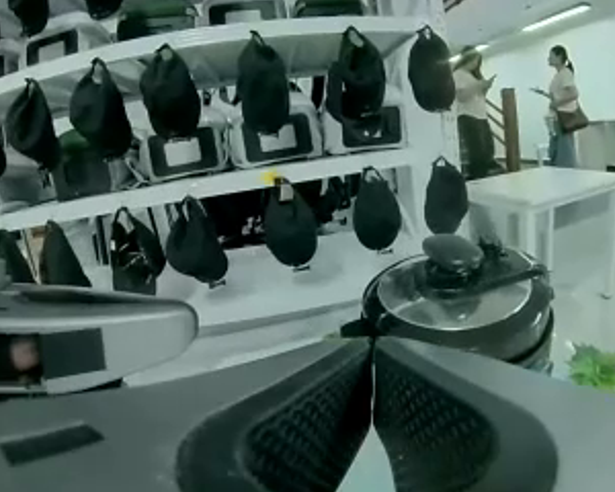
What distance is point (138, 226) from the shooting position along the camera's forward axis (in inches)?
34.65

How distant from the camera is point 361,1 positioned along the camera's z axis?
96.0cm

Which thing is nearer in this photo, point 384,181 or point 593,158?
point 384,181

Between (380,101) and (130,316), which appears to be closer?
(130,316)

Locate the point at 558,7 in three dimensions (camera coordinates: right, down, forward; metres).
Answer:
(3.319, -3.173, 2.496)

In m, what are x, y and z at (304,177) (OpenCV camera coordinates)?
(-0.012, -0.197, 0.883)

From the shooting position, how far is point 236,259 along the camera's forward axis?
53.39 inches

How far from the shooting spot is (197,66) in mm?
989

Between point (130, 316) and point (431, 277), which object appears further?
point (431, 277)

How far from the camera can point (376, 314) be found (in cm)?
37.7

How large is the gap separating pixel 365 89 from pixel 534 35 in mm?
4787

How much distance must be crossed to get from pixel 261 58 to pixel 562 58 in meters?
3.267

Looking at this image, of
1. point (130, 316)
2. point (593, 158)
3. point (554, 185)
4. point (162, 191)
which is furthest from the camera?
point (593, 158)

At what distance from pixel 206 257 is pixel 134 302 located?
0.702 meters

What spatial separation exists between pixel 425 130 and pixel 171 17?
104.4 cm

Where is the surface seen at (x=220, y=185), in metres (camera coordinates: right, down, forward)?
(-0.249, -0.165, 0.868)

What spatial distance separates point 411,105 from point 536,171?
1.194 meters

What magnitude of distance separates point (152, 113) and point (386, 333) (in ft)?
2.569

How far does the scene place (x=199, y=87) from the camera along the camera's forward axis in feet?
4.250

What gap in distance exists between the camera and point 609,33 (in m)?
2.034

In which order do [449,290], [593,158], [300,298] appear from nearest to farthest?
[449,290]
[300,298]
[593,158]

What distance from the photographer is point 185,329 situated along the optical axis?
0.516 ft

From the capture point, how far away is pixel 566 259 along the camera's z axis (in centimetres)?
188.3
